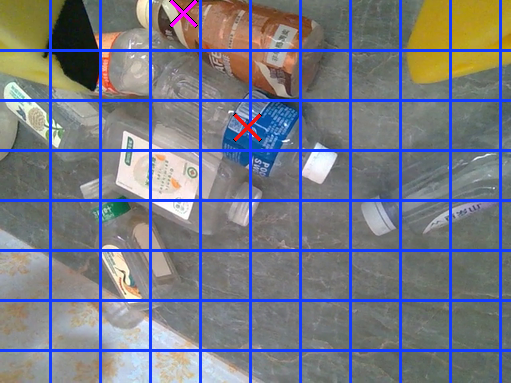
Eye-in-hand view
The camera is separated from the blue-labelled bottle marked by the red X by 0.245 metres.
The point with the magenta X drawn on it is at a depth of 0.253 metres.
